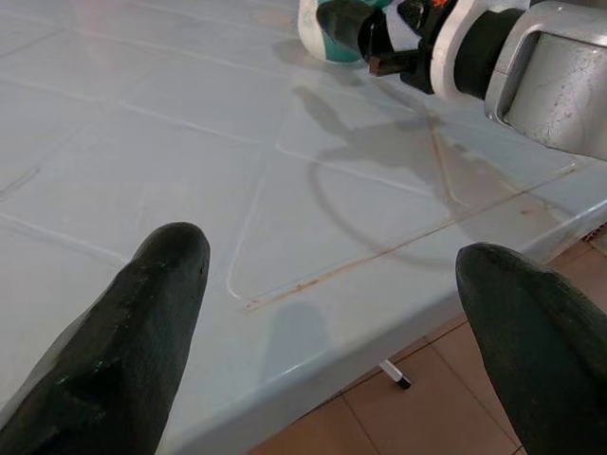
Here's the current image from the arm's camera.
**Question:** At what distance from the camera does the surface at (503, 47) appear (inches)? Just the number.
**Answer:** 7.3

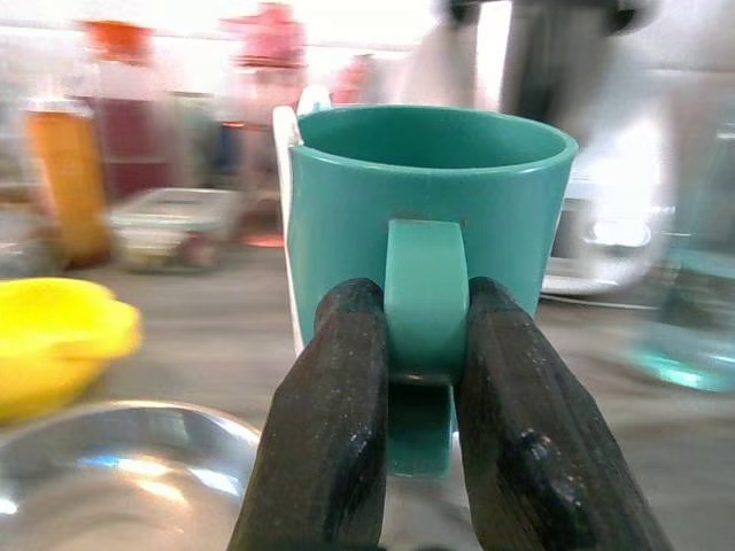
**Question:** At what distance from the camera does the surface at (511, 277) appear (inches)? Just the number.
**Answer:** 4.7

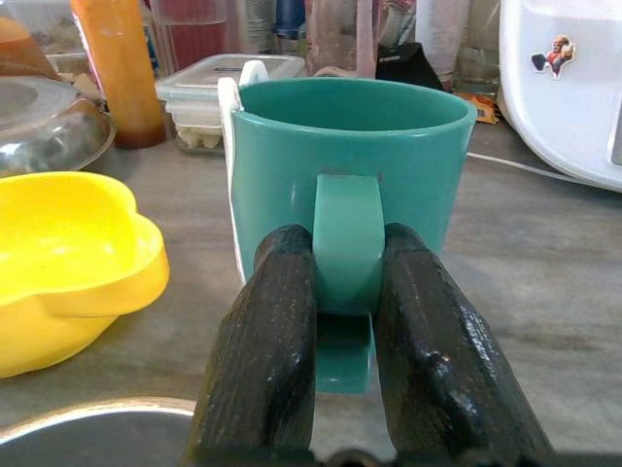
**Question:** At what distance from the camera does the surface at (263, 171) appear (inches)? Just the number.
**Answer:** 4.3

